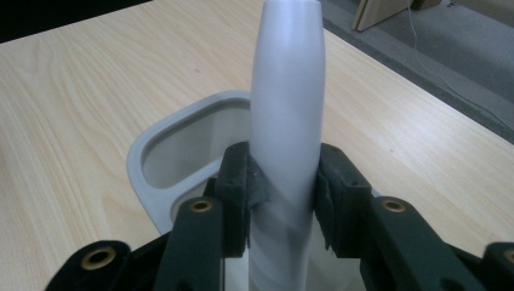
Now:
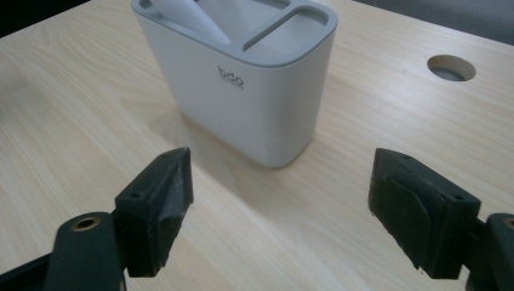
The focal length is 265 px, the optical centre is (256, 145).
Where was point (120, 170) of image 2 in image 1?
out of view
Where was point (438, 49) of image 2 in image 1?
out of view
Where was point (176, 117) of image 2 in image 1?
hidden
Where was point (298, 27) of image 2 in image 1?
hidden
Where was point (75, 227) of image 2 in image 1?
on the gripper
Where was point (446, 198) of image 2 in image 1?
on the gripper
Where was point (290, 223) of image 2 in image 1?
out of view
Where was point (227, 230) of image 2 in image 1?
out of view
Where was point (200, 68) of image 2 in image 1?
out of view
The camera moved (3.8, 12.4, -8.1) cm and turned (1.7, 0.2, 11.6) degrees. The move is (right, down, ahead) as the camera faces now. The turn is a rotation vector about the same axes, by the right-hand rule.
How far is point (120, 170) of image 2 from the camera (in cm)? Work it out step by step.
Same point in image 1: out of view, so can't triangulate
Depth by eye ≈ 24.2 cm
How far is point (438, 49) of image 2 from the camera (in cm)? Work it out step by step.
Same point in image 1: out of view, so can't triangulate
Depth by eye ≈ 31.7 cm
